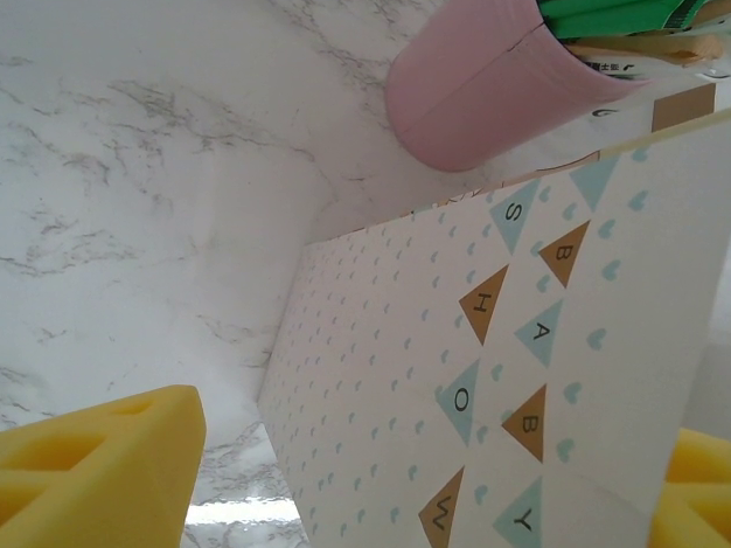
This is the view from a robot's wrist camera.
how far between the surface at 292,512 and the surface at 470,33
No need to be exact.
12 inches

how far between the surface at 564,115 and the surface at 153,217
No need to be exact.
10 inches

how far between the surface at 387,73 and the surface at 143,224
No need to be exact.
8 inches

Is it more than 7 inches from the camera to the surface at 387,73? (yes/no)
yes

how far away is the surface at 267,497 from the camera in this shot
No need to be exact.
12 inches

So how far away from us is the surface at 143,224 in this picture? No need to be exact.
11 inches

